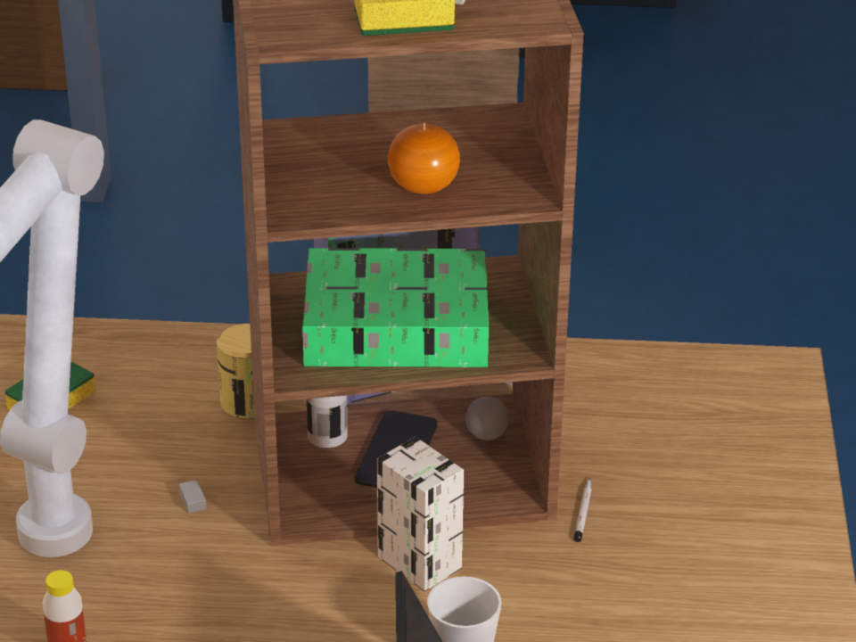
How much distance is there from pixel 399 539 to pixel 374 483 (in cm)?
15.3

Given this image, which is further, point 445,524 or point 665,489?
point 665,489

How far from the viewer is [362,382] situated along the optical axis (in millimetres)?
2538

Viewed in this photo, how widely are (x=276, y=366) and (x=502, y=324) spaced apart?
0.942 ft

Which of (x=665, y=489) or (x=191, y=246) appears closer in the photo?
(x=665, y=489)

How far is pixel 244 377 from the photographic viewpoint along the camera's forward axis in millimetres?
2818

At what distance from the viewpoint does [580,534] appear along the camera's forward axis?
2666mm

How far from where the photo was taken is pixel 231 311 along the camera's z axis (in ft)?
14.130

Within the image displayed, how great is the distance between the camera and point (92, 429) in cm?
284.5

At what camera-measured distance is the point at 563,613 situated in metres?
2.565

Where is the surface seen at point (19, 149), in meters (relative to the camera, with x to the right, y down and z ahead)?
(-0.462, -0.194, 2.421)

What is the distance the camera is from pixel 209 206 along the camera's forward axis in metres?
4.624

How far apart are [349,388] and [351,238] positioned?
0.277 meters

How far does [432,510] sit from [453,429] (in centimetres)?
31.3

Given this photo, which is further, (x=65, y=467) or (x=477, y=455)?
(x=477, y=455)

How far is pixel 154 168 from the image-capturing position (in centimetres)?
474.7

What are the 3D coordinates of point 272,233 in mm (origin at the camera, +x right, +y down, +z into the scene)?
(-174, -98, 2390)
